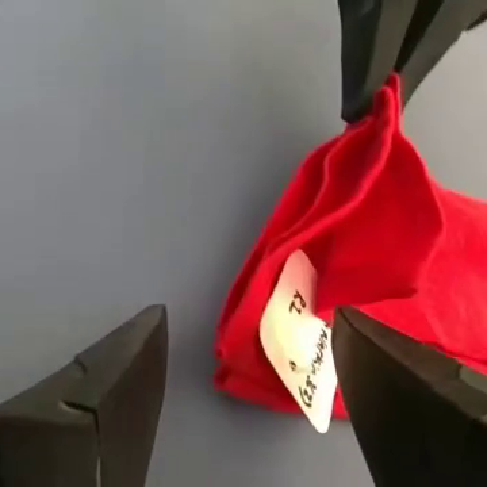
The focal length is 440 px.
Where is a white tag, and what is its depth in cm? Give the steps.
Location: (303, 345)
Endpoints: (279, 278), (323, 431)
Apparent size = √((323 - 279)² + (431 - 278)²) = 159 px
Actual size ≈ 4.2 cm
Depth = focal length · actual size / apparent size = 440 · 4.2 / 159 = 11.6 cm
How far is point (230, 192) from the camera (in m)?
0.143
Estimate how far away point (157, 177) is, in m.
0.130
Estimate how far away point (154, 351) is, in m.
0.090
